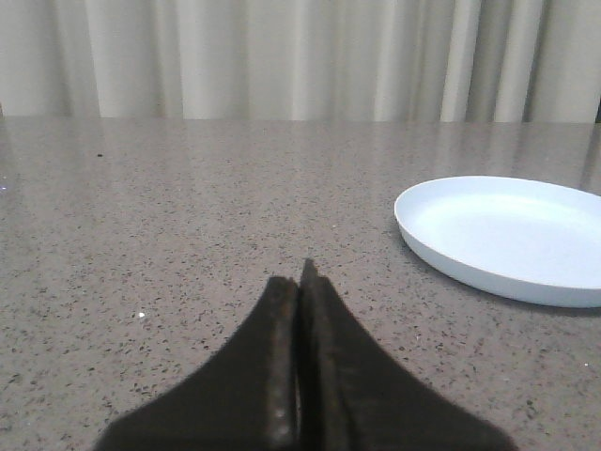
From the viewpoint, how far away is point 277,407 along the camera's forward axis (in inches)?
2.55

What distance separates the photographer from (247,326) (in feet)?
0.300

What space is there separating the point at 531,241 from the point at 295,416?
0.331m

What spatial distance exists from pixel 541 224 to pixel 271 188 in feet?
0.779

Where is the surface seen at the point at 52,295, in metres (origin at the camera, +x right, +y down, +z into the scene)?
(-0.148, 0.054, 0.276)

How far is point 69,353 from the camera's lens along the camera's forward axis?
22.9 cm

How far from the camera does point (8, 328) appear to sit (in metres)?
0.247

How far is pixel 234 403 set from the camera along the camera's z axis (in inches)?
2.54

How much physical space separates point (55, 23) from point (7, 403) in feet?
2.181

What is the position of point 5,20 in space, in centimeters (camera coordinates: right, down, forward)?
(-43.3, -26.9, 67.6)

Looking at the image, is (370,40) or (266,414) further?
(370,40)

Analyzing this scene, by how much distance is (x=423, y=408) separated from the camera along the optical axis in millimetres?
66

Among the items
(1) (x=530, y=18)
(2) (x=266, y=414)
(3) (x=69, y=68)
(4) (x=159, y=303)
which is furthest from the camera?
(3) (x=69, y=68)

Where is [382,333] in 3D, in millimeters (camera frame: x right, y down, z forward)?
(43, 68, 246)

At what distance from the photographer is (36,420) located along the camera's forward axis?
0.191 m

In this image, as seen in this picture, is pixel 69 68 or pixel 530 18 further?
pixel 69 68

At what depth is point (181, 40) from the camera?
27.50 inches

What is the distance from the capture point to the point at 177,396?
66 millimetres

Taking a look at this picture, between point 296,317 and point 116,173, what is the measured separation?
1.415 feet

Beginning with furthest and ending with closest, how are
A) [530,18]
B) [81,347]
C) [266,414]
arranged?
1. [530,18]
2. [81,347]
3. [266,414]

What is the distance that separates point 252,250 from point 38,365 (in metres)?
0.148

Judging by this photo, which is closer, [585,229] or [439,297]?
[439,297]

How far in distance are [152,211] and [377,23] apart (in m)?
0.477
